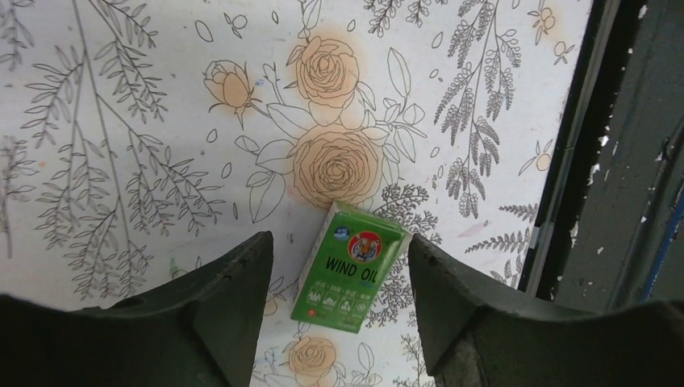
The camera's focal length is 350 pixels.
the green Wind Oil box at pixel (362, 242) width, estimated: 1.4 in
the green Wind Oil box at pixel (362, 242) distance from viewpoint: 6.0 in
